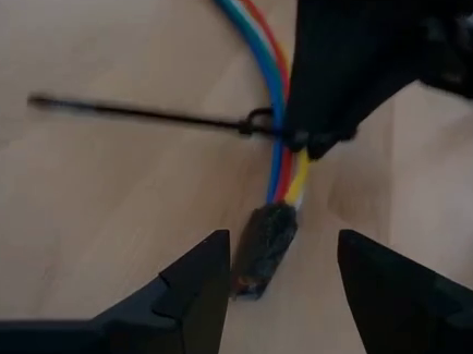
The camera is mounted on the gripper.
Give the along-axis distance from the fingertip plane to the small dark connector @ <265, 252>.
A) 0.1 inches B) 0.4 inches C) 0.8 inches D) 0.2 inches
C
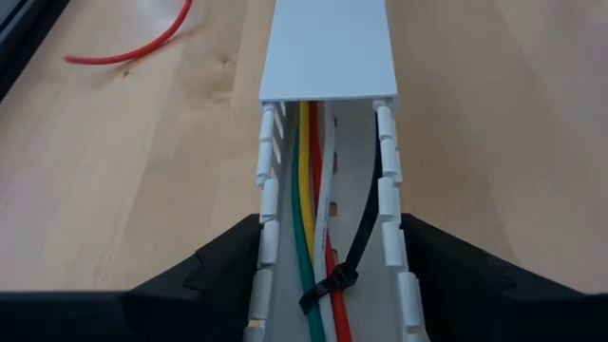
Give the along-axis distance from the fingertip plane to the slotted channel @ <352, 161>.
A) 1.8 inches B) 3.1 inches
A
